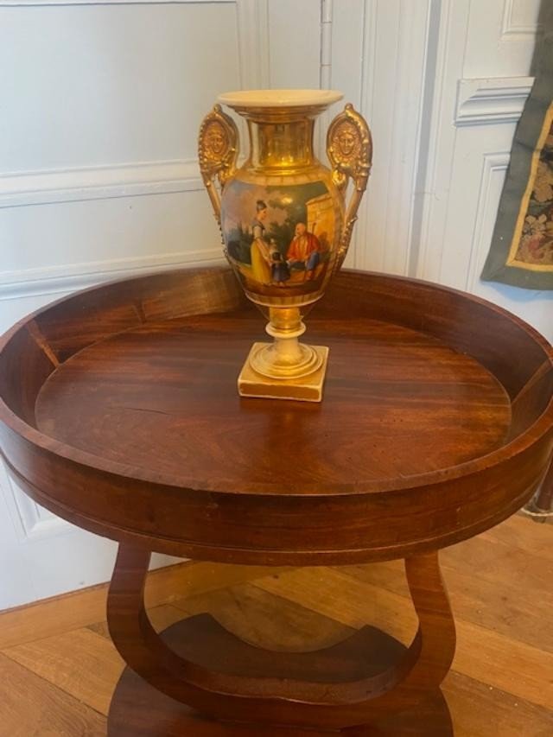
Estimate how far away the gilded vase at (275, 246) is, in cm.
66.8
